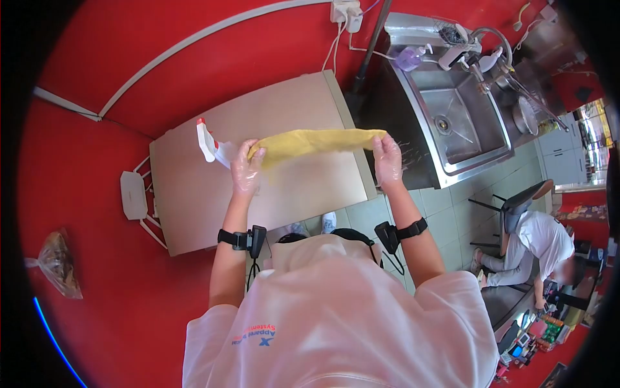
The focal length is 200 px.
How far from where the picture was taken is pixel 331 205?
639 mm

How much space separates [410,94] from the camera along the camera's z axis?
0.611 metres

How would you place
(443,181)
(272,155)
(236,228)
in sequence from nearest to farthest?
(236,228), (272,155), (443,181)

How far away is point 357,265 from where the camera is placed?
321 mm

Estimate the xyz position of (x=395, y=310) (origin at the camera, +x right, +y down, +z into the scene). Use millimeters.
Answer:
(96, 150, 205)

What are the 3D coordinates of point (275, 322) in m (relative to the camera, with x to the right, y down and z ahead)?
(-0.053, 0.157, 0.197)

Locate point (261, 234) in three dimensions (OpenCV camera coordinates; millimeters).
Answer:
(-123, 91, 402)

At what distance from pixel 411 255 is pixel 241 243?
1.114ft

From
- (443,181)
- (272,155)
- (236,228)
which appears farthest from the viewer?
(443,181)

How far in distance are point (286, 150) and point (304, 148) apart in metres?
0.041

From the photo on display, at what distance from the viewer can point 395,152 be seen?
36.1 centimetres

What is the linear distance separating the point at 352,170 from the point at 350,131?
268 mm

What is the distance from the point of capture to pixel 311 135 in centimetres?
36.4

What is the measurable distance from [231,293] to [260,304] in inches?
4.70

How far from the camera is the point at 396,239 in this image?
0.383m

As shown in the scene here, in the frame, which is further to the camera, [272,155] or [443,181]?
[443,181]

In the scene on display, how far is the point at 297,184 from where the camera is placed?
0.661 meters

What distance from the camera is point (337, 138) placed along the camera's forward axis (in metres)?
0.372

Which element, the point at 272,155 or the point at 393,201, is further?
the point at 272,155

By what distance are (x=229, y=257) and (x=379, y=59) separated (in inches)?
35.23

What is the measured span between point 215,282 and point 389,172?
15.64 inches

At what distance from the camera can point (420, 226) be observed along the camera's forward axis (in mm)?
358

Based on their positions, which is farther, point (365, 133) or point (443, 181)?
point (443, 181)
